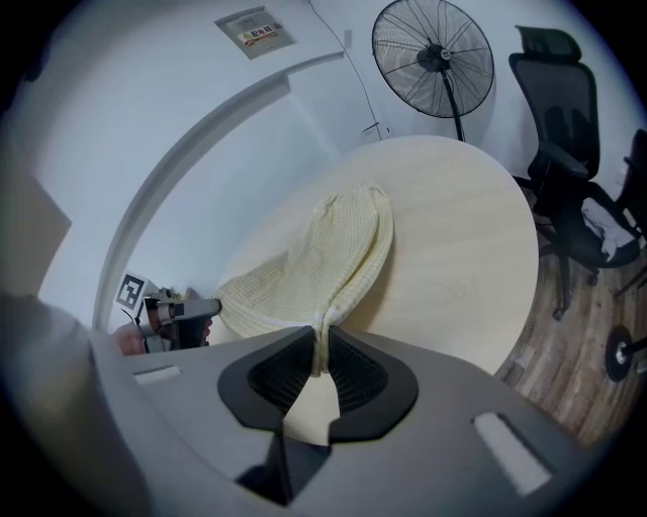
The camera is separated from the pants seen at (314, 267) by 227 millimeters.
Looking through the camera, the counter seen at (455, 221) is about 175 millimeters away.
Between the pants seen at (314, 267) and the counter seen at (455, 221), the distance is 217 millimeters.
